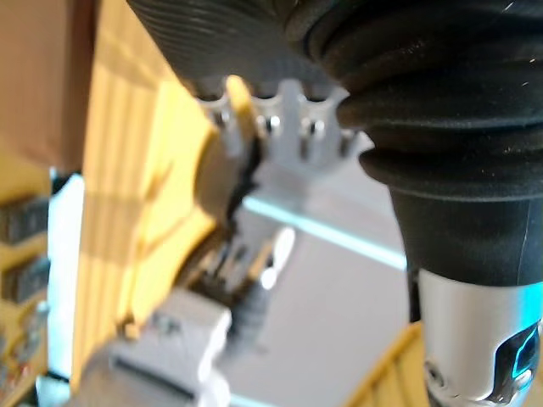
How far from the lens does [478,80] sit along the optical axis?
0.140 ft

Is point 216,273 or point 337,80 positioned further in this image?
point 216,273

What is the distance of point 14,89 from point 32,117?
2.8 centimetres

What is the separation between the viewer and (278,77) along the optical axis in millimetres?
107

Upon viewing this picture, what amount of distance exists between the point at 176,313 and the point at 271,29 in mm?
199

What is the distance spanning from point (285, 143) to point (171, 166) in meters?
0.13

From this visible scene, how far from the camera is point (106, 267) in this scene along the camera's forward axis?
0.24 metres

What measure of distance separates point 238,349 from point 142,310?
0.492 ft

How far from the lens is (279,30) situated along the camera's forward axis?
80 millimetres

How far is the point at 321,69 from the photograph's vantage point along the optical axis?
8.4 centimetres

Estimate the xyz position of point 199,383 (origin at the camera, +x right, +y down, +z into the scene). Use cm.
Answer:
(-5.9, 12.6, 18.7)

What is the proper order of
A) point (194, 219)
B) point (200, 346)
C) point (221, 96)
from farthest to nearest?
point (194, 219)
point (200, 346)
point (221, 96)

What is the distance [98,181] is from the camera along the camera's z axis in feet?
0.67

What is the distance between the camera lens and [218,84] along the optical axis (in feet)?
0.38

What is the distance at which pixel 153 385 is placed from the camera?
0.18 m

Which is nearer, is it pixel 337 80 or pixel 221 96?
pixel 337 80

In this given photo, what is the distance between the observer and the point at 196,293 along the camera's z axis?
0.22m

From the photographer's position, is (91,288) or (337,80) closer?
(337,80)

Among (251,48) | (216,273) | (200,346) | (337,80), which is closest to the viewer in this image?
(337,80)

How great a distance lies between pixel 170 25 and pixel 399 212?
3.47 inches

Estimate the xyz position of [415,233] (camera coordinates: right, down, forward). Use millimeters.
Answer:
(32, 5, 61)

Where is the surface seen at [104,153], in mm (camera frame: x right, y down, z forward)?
(-132, -44, 193)

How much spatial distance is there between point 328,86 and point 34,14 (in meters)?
0.25
